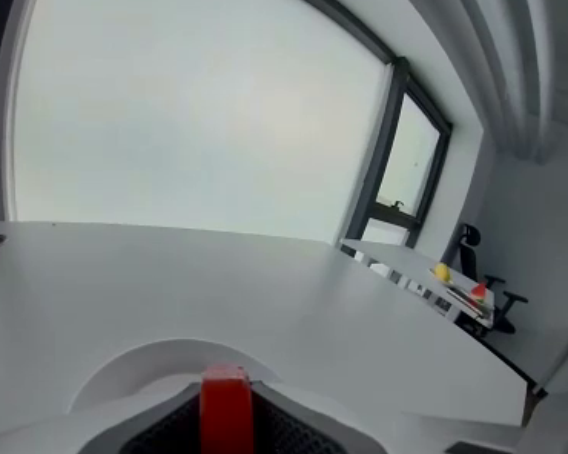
How far is the point at (79, 249) to the point at (192, 296)? Measure in centimetres.
19.8 cm
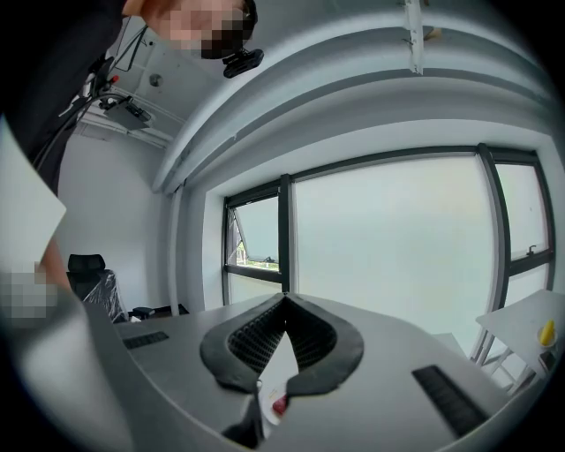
How far is the point at (206, 229) to the point at (204, 231)? Measure in centimetres.
3.6 cm
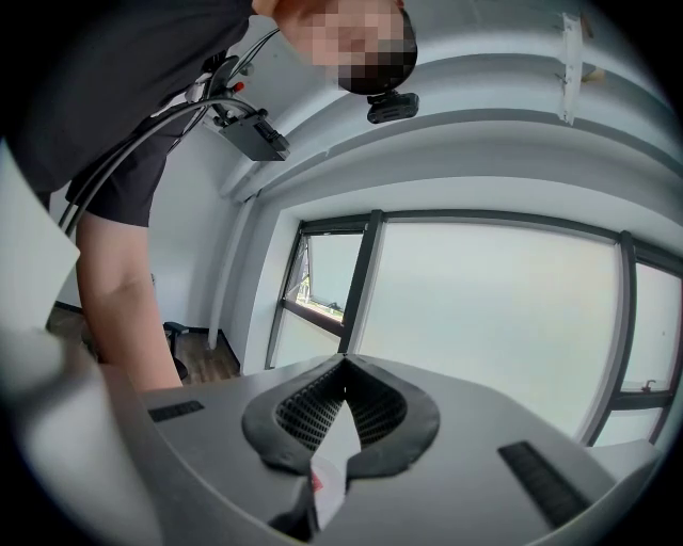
How far is the point at (215, 172) to the point at (476, 304)? Measure in centimetres.
300.3 cm
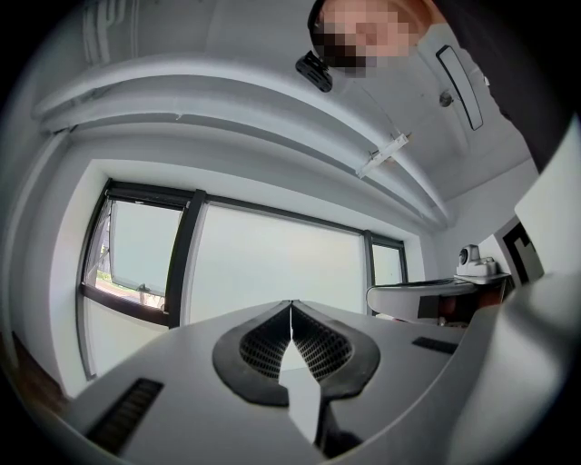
How far is the point at (312, 290) to the point at (400, 272)? Measure in centimetres.
143.7 cm
